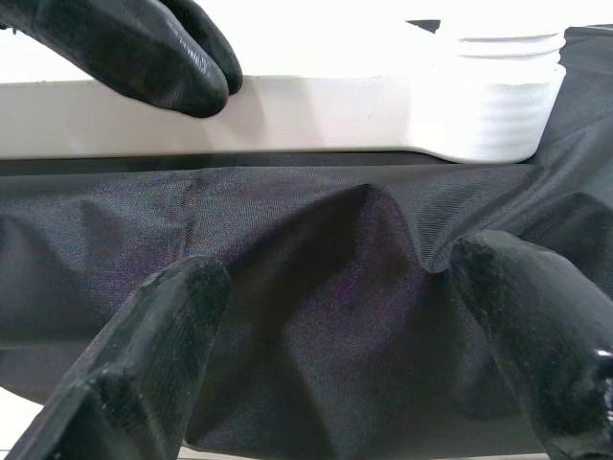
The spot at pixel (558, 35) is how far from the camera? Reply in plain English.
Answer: The distance between the camera and the spot at pixel (558, 35) comes out to 13.7 centimeters.
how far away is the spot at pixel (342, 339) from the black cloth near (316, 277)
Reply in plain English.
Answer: From the black cloth near (316, 277) to the spot at pixel (342, 339) it is 2.3 centimeters.
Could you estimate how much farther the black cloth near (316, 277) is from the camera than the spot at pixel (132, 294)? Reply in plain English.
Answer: The distance from the camera to the black cloth near (316, 277) minus the distance to the spot at pixel (132, 294) comes out to 5.3 centimeters.
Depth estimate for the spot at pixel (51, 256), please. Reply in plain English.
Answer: Judging by eye, the spot at pixel (51, 256) is 13.5 centimeters from the camera.
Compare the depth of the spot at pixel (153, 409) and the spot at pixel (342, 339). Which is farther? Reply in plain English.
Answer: Out of the spot at pixel (153, 409) and the spot at pixel (342, 339), the one further from the camera is the spot at pixel (342, 339).
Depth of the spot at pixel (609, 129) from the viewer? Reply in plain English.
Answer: The spot at pixel (609, 129) lies at roughly 14.9 centimeters from the camera.
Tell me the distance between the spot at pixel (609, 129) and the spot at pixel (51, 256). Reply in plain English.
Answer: A straight line from the spot at pixel (609, 129) to the spot at pixel (51, 256) would be 21.3 centimeters long.
